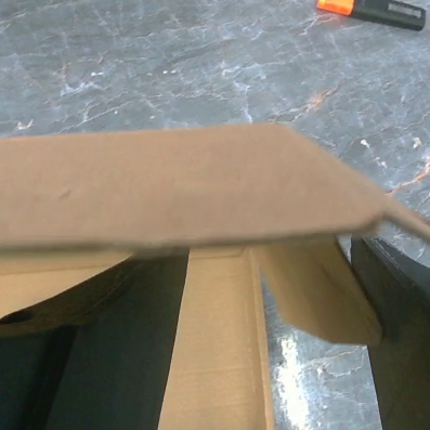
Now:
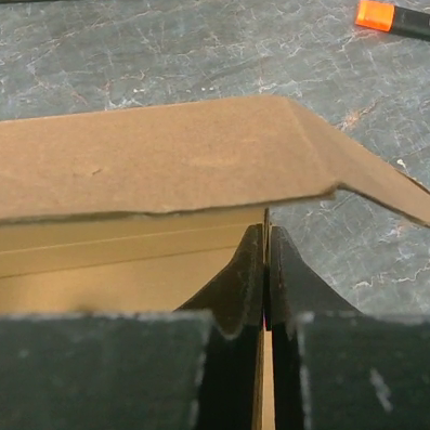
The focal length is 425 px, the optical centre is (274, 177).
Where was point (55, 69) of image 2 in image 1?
[6, 52]
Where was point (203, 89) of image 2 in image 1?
[164, 72]
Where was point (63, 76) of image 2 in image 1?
[14, 59]
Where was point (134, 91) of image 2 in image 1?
[92, 74]
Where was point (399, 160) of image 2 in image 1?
[362, 141]
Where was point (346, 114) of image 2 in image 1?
[309, 96]
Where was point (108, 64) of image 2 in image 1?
[64, 46]
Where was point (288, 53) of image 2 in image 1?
[251, 36]
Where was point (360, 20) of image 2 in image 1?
[321, 3]
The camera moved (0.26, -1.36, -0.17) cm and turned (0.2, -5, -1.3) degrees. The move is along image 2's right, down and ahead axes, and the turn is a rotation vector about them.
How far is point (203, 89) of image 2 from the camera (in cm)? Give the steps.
Match in image 1: (164, 72)
Lens distortion: small
Corrected for the turn = (164, 72) rotated by (-0.2, 5, 1.3) degrees = (205, 73)
Disparity in y = 73 - 89 = -16 px
Pixels from centre = 73 - 177 = -104 px
Depth = (focal length * move down - pixels from centre * move ahead) / disparity = (425 * (-1.36) - (-104) * (-0.17)) / (-16) = (-578 - 17.68) / (-16) = -595.68 / (-16) = 37.2 cm
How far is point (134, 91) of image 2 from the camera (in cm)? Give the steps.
Match in image 1: (92, 74)
Lens distortion: small
Corrected for the turn = (92, 74) rotated by (-0.2, 5, 1.3) degrees = (137, 75)
Disparity in y = 75 - 91 = -16 px
Pixels from centre = 75 - 177 = -102 px
Depth = (focal length * move down - pixels from centre * move ahead) / disparity = (425 * (-1.36) - (-102) * (-0.17)) / (-16) = (-578 - 17.34) / (-16) = -595.34 / (-16) = 37.2 cm
